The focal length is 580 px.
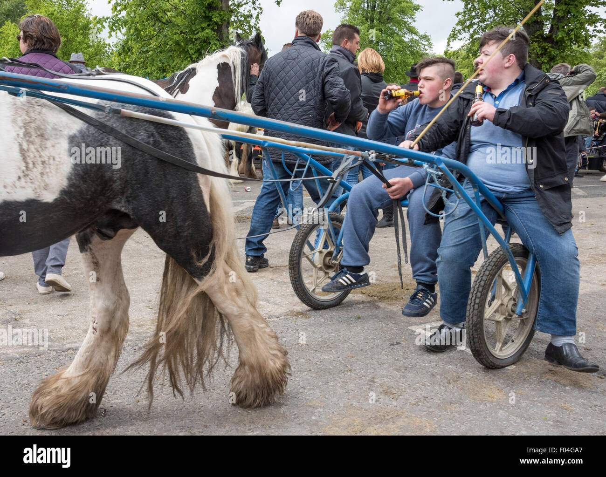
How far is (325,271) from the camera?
458 cm

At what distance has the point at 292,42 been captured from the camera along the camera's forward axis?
5477mm

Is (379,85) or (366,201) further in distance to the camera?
(379,85)

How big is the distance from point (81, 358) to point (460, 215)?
2198 mm

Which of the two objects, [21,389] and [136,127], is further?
[21,389]

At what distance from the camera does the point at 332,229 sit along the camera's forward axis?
4508 millimetres

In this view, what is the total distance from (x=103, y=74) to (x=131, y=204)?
27.3 inches

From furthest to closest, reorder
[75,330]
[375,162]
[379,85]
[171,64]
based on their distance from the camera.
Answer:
[171,64]
[379,85]
[75,330]
[375,162]

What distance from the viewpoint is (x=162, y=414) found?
278cm

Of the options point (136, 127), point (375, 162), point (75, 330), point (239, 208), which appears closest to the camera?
point (136, 127)

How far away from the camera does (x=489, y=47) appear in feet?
10.7

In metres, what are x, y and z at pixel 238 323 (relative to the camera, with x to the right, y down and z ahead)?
(-0.31, 0.41, 2.79)

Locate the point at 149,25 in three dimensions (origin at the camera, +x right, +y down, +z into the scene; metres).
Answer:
(-4.22, -5.86, 15.93)

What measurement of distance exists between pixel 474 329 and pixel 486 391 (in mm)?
323

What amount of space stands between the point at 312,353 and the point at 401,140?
412 cm

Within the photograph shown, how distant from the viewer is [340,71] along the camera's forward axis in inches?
217

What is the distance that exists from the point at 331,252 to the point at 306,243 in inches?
8.8

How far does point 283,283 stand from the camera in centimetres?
516

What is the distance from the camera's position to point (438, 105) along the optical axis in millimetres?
4211

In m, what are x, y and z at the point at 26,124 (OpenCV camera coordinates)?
(-1.04, -0.43, 2.18)

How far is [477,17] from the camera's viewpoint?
22781 mm

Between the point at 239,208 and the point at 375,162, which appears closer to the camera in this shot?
the point at 375,162

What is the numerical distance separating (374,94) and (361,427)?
5.15m
